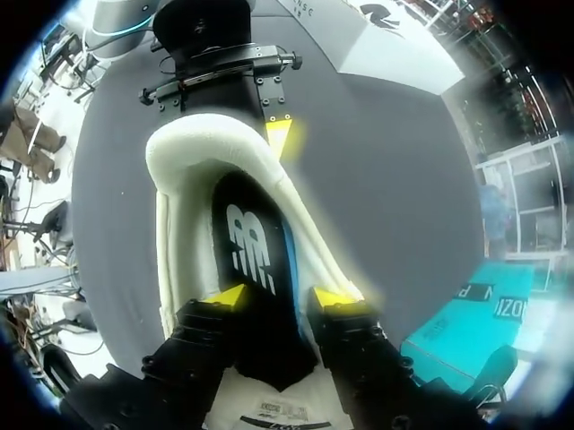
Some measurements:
Could you tell me how far apart the point at (237,81) and the point at (117,216) really are?
Answer:
~200 millimeters
Could you tell me how far apart the point at (400,150) and the point at (171,101) really are?
Answer:
~258 millimeters
Could you tell me how far apart the point at (430,176) and the point at (382,209) really are?
Answer:
~116 millimeters
Camera-to-point at (400,150) range?
Answer:
I'd say 199 millimeters.
